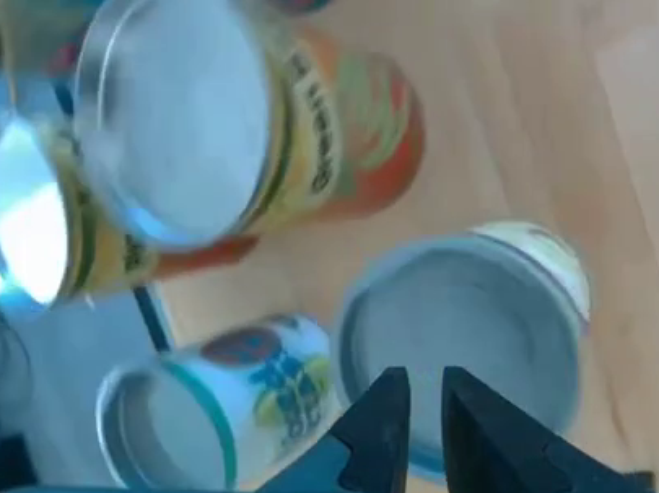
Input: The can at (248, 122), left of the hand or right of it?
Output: Left.
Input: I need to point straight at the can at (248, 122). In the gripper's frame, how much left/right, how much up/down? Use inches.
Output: Left 1.6 inches, up 2.0 inches.
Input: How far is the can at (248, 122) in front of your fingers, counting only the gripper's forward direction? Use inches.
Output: 1.5 inches.
